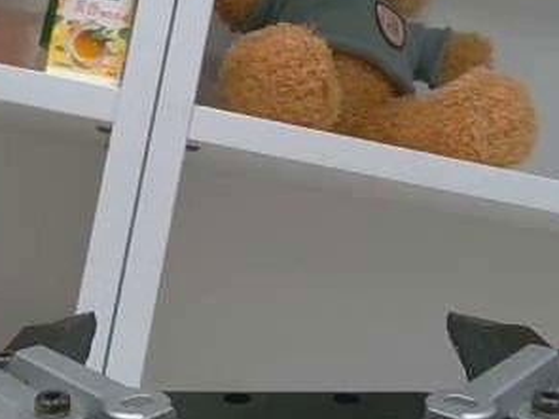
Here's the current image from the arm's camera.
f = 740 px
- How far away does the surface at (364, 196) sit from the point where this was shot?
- 572 mm
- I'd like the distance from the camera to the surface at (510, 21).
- 656 mm
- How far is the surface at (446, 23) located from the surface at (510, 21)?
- 61 mm
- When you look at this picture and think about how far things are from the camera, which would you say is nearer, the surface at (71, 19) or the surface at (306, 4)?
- The surface at (71, 19)
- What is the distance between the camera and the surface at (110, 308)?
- 366 mm
